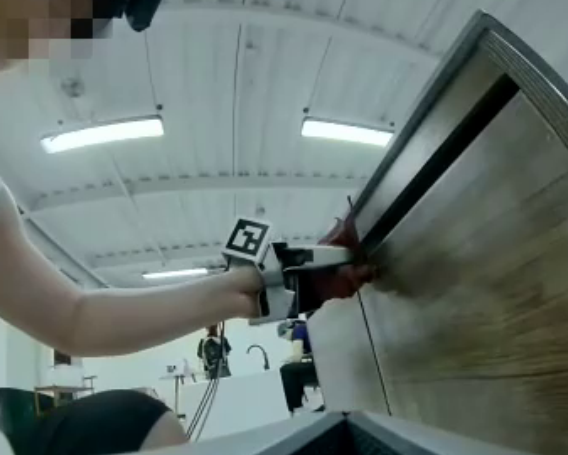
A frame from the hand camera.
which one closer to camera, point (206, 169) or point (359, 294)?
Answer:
point (359, 294)
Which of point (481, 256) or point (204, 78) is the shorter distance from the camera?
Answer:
point (481, 256)
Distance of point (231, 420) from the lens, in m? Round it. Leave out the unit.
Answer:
1.6
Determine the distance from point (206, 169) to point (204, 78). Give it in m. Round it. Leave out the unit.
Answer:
1.2
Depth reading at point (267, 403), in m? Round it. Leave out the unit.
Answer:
1.7
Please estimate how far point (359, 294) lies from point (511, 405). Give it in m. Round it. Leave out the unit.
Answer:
0.3
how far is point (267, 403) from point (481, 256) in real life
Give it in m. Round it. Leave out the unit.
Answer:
2.0
